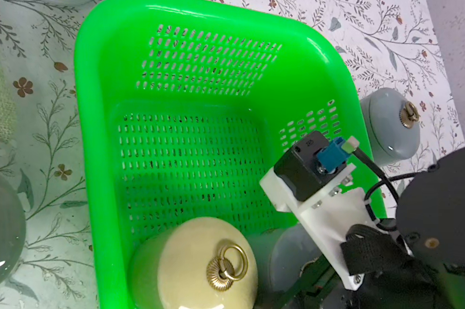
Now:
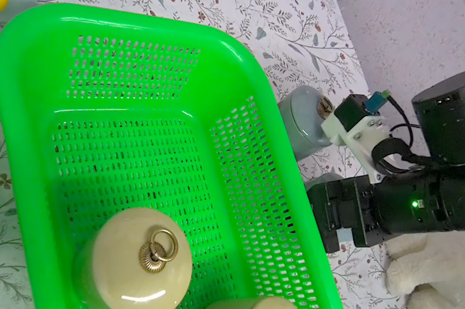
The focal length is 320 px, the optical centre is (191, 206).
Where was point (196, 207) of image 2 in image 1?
[251, 214]
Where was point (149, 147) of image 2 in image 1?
[207, 145]
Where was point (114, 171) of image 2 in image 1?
[170, 169]
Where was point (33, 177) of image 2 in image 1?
[96, 178]
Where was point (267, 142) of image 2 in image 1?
hidden
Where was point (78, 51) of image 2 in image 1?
[147, 41]
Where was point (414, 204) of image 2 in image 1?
moved
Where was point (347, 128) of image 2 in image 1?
moved
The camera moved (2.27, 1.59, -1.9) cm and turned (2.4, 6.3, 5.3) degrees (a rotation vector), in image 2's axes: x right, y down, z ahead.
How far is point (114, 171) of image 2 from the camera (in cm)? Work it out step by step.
Same point in image 1: (170, 169)
Lens distortion: small
With the camera's turn undone = (170, 169) rotated by (-2.4, -6.3, -5.3) degrees = (132, 186)
Shift in x = 132 - 114 = 18 px
Pixels from centre = 132 - 191 = -59 px
Depth = (focal length · move right - pixels from centre · move ahead) / shift = (320 · 2.27 - (-59) · (-1.9)) / 18 = (726.4 - 112.1) / 18 = 614.3 / 18 = 34.1 cm
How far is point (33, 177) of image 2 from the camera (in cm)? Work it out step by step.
Same point in image 1: (96, 178)
Lens distortion: small
With the camera's turn undone = (96, 178) rotated by (-2.4, -6.3, -5.3) degrees = (55, 201)
Shift in y = 201 - 177 = 24 px
Pixels from centre = 201 - 206 = -5 px
Depth = (focal length · move down - pixels from centre · move ahead) / shift = (320 · 1.59 - (-5) · (-1.9)) / 24 = (508.8 - 9.5) / 24 = 499.3 / 24 = 20.8 cm
